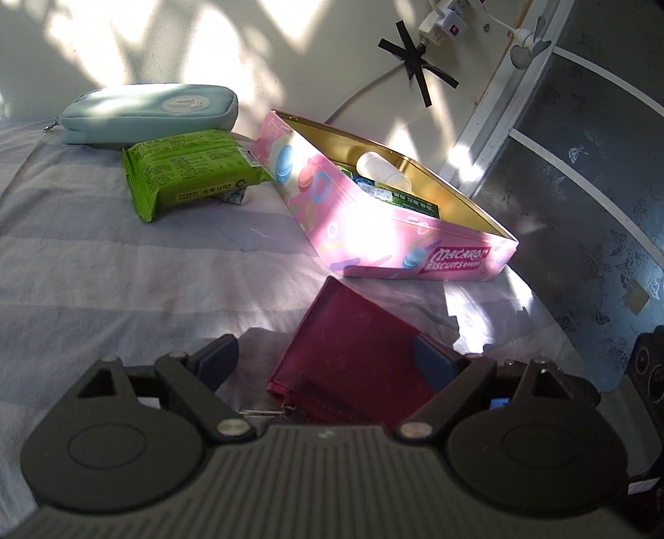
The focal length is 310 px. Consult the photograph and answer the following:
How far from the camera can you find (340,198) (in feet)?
0.804

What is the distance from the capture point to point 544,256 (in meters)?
0.562

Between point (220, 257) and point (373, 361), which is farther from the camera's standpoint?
point (220, 257)

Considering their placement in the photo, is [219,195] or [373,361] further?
[219,195]

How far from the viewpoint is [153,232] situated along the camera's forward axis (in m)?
0.204

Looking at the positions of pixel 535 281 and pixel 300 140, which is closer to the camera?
pixel 300 140

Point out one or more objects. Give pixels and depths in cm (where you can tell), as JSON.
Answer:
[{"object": "dark red folded leather wallet", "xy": [357, 348], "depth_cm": 14.6}, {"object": "white cylindrical bottle", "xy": [382, 168], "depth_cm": 48.7}, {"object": "bed", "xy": [104, 265], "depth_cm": 15.9}, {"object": "pink rectangular biscuit tin", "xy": [365, 224], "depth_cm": 23.5}, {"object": "green printed packet", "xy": [399, 199]}, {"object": "pale blue zipped fabric pouch", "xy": [150, 112], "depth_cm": 26.1}]

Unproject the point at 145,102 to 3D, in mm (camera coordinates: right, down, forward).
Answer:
(-201, -186, 269)

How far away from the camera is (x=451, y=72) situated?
53.5 cm

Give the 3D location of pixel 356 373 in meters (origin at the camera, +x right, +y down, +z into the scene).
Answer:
(0.015, 0.051, 0.142)

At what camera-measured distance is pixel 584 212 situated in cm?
47.7

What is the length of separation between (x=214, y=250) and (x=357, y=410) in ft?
0.491

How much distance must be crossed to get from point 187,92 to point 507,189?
692 mm

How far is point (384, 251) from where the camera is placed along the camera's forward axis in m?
0.258

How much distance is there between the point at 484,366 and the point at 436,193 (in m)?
0.495

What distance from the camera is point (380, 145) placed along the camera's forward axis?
54.8cm

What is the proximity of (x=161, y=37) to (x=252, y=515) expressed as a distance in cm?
49.4

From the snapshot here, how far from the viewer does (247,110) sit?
1.451 ft
